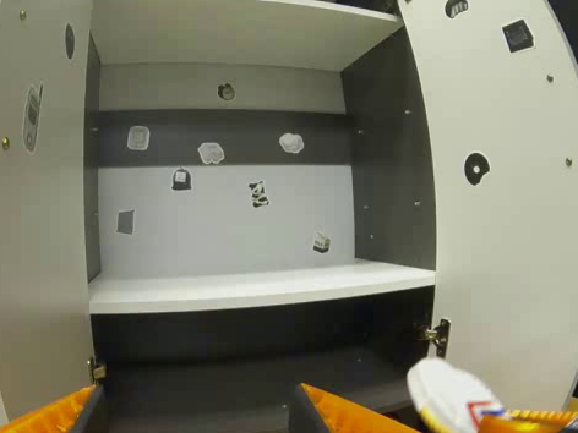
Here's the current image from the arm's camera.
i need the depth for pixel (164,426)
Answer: 396 mm
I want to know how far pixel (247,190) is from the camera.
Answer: 703 mm
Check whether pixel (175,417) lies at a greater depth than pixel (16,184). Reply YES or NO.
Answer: YES
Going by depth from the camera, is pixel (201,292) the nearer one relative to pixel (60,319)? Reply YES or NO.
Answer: NO
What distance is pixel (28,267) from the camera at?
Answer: 196 mm
